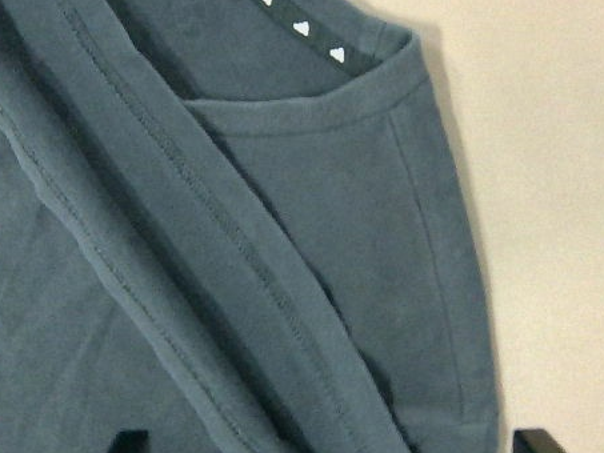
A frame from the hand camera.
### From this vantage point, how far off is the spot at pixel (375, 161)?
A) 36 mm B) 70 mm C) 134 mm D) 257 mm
D) 257 mm

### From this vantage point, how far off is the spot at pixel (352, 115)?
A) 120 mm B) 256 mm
B) 256 mm

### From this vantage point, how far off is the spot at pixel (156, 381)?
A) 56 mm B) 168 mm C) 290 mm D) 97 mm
C) 290 mm

